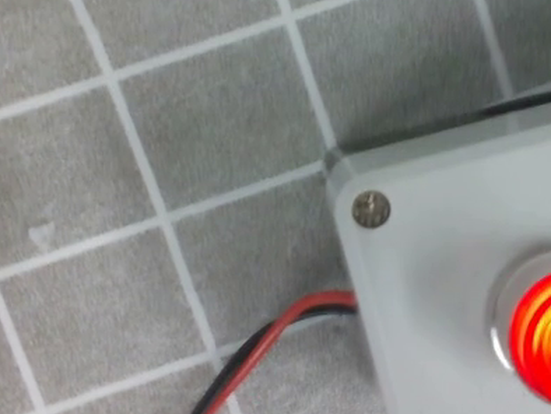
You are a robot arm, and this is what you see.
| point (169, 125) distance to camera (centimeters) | 23.0 |
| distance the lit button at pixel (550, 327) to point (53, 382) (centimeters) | 14.6 |
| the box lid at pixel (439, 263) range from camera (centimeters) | 16.4 |
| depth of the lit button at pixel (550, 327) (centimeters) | 14.4 |
